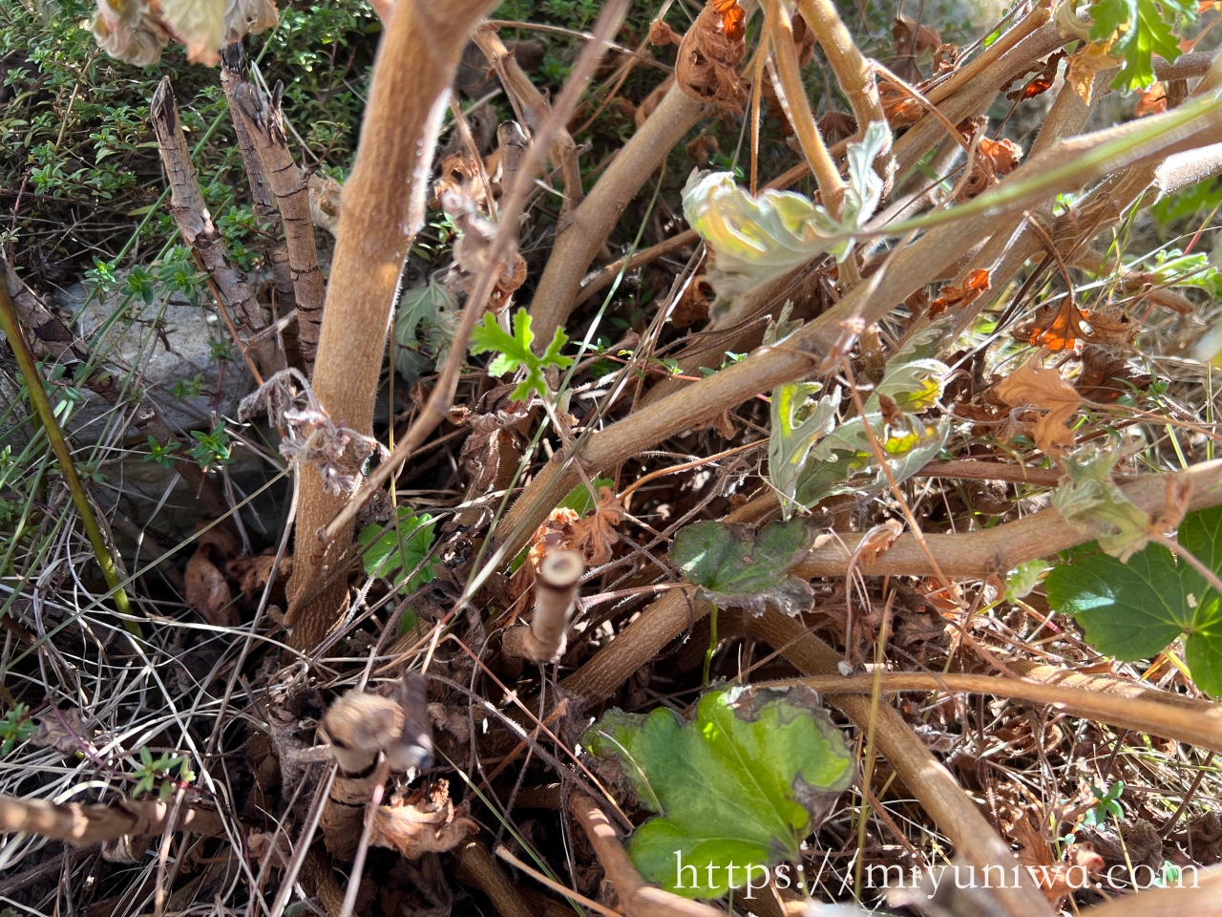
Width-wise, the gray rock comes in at 4 inches.
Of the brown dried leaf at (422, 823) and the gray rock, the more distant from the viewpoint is the gray rock.
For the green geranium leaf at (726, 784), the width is 3 inches.
